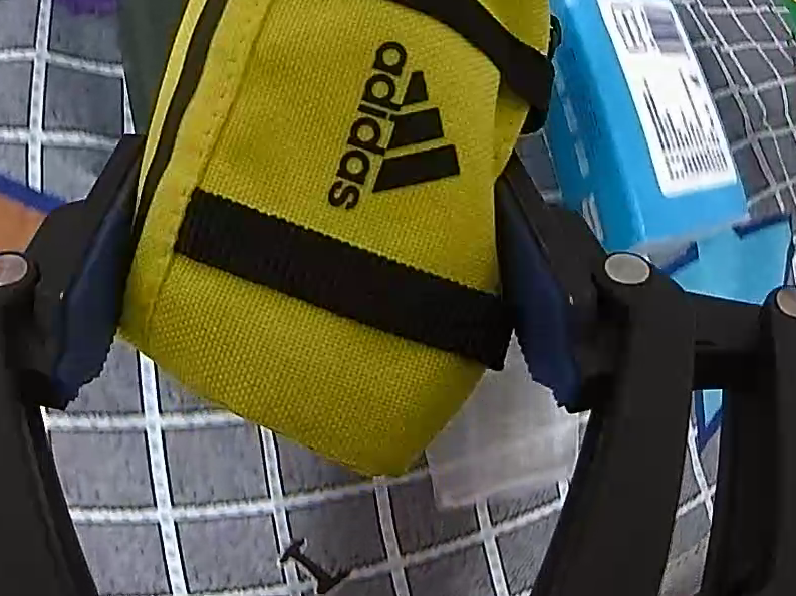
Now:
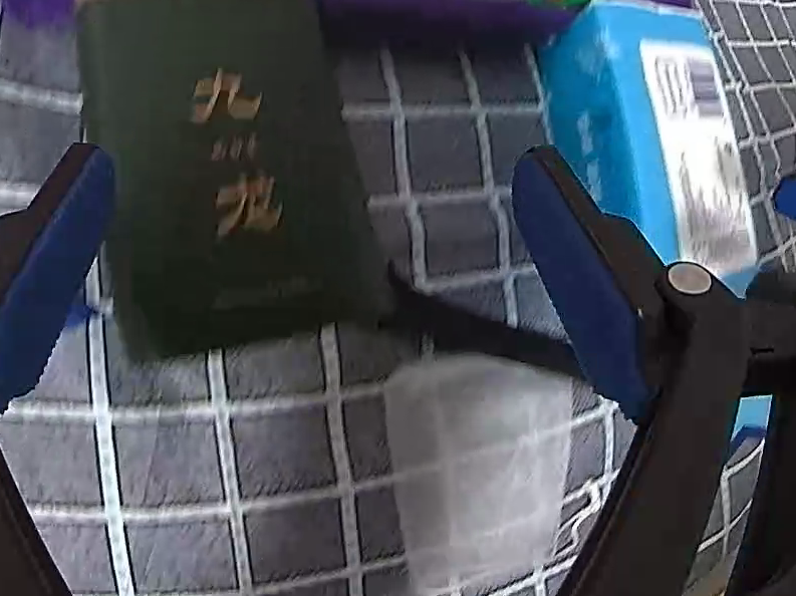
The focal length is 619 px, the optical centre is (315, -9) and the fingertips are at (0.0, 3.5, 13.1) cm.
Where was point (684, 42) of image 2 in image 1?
out of view
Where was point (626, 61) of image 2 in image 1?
[584, 8]
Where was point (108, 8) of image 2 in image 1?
out of view
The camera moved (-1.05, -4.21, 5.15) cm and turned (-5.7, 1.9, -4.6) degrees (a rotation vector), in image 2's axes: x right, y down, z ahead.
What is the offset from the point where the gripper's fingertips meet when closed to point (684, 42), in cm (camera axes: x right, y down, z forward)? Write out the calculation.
In image 1: out of view, so can't triangulate
Estimated depth ≈ 26.7 cm
Right of the camera ≈ 18.3 cm
Down from the camera ≈ 2.5 cm
From the fingertips = (right, down, depth) - fingertips = (18.3, 2.5, 26.7) - (0.0, 3.5, 13.1) = (18.3, -1.0, 13.6) cm
Between the fingers? no
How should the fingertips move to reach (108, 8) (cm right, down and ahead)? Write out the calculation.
In image 1: out of view, so can't triangulate
Estimated depth ≈ 18.2 cm
Right of the camera ≈ -6.3 cm
Down from the camera ≈ 0.5 cm
From the fingertips = (right, down, depth) - fingertips = (-6.3, 0.5, 18.2) - (0.0, 3.5, 13.1) = (-6.3, -3.0, 5.1) cm
Between the fingers? no
